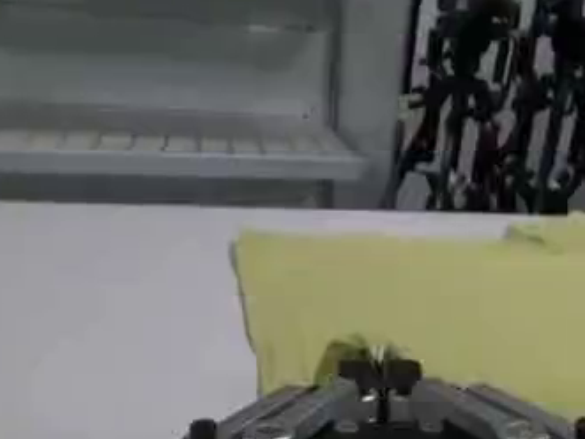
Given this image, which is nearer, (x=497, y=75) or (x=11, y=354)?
(x=11, y=354)

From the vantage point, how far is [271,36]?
4.361ft

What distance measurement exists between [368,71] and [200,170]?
36.4cm

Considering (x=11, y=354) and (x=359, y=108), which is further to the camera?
(x=359, y=108)

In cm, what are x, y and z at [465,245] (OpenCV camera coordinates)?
(16.1, 2.4, 52.8)

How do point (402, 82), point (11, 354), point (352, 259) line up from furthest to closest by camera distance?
point (402, 82) > point (352, 259) > point (11, 354)

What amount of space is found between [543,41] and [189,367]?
4.137 ft

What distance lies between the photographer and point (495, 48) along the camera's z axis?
44.32 inches

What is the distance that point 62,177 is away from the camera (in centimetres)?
130.9

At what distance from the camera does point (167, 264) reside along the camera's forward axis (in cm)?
46.2

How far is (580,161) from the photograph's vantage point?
1424mm

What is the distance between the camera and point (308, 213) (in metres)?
0.590

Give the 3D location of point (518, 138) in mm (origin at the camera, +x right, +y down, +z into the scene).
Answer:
(505, -179, 1263)

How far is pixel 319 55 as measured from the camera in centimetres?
135.7

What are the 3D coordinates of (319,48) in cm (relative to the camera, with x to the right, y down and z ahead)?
(6.4, -39.4, 135.3)

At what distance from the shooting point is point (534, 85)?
47.75 inches

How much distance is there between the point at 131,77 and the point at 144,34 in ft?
0.312

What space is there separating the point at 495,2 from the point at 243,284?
88.7cm

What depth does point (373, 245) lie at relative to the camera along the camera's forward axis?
51.3 cm

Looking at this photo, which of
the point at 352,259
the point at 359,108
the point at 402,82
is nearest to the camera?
the point at 352,259

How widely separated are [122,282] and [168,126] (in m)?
0.841

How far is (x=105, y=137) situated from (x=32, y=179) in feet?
0.965
